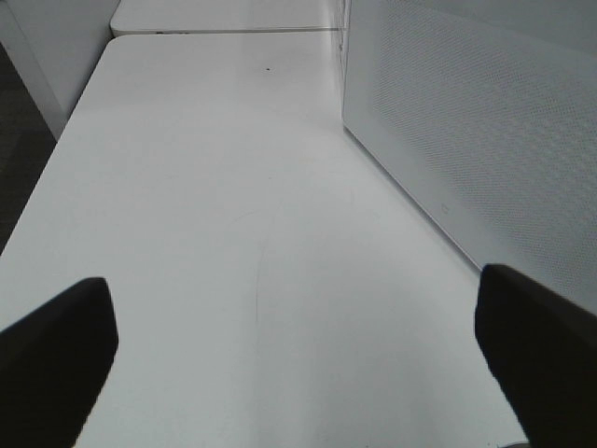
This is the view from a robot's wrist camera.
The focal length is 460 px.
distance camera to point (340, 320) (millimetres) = 392
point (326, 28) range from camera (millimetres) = 705
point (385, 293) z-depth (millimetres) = 408
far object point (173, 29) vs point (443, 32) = point (173, 29)
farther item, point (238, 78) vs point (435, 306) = point (238, 78)
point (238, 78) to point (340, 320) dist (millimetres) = 377
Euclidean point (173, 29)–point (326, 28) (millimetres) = 236
